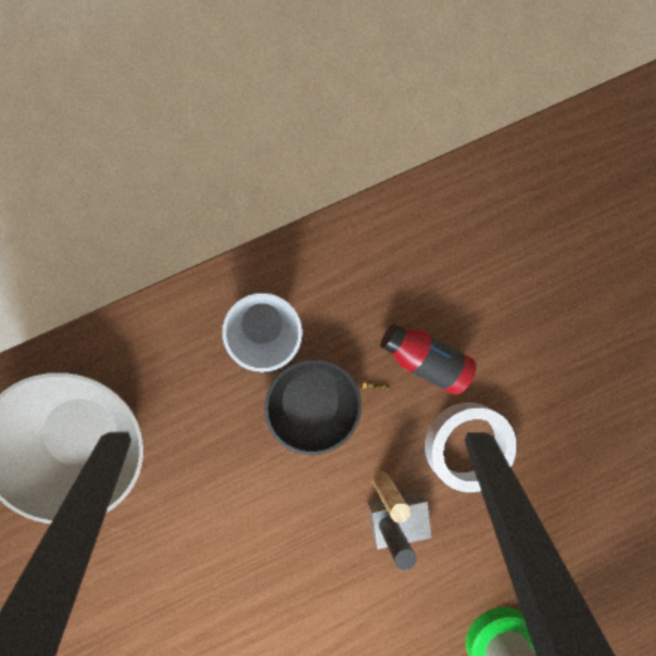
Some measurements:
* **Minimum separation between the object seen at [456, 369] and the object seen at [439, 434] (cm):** 2.3 centimetres
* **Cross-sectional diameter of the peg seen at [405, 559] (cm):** 2.3 centimetres
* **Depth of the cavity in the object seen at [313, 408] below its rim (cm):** 2.8 centimetres
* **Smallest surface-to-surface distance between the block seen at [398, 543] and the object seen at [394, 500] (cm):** 1.4 centimetres
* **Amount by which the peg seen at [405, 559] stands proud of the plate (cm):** 6.3 centimetres
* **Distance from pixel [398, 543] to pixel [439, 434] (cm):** 12.5 centimetres
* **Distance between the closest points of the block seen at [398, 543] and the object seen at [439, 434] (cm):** 3.0 centimetres
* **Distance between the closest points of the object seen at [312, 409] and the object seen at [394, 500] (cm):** 7.0 centimetres
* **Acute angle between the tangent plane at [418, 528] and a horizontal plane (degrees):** 0°
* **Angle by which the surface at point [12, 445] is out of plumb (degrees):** 41°
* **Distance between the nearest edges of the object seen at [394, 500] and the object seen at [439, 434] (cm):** 5.0 centimetres
